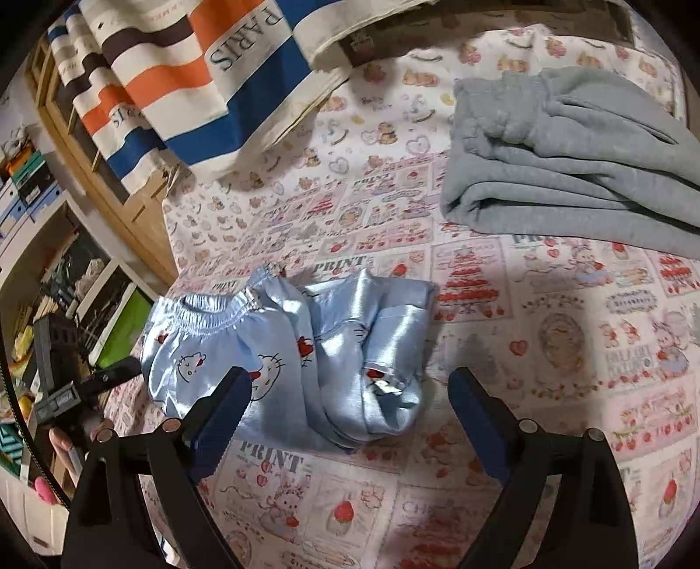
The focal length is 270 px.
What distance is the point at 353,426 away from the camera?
0.361 feet

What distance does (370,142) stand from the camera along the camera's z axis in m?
0.353

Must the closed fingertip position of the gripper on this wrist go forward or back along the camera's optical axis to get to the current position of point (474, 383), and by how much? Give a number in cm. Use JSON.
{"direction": "back", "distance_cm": 4.0}

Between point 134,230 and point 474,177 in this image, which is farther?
point 134,230

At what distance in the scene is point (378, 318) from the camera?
0.142m

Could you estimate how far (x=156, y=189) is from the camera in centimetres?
75.0

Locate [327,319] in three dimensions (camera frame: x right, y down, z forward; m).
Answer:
(-0.012, 0.014, 0.150)

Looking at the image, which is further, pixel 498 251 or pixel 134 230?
pixel 134 230

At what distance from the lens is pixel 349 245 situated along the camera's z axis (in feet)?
0.823

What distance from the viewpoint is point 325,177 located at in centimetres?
41.9

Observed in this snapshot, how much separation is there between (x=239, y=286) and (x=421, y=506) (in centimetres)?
28.3

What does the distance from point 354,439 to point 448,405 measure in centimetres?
4.9

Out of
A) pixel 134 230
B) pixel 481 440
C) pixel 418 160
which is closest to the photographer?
pixel 481 440

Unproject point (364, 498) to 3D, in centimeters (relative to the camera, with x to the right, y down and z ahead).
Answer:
(0.7, 10.0, 10.5)

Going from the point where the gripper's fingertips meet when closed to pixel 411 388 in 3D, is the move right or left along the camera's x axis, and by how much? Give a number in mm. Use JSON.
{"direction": "right", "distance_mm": 28}

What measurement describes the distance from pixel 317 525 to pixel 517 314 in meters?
0.160

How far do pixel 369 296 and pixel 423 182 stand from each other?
190 mm

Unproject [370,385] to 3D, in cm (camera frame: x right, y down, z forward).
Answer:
(0.9, 4.1, 11.6)

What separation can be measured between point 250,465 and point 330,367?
0.093 meters

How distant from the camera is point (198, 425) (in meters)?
0.067

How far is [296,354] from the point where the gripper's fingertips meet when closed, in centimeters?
2.9

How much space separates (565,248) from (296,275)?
0.762 ft

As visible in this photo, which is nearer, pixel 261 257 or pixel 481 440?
pixel 481 440

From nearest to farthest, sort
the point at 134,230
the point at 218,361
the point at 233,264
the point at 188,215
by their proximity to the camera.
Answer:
the point at 218,361, the point at 233,264, the point at 188,215, the point at 134,230

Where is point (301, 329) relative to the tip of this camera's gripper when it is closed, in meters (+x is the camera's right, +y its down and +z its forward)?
(-0.028, -0.018, 0.016)

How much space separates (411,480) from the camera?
10.3 cm

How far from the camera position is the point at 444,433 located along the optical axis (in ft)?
0.366
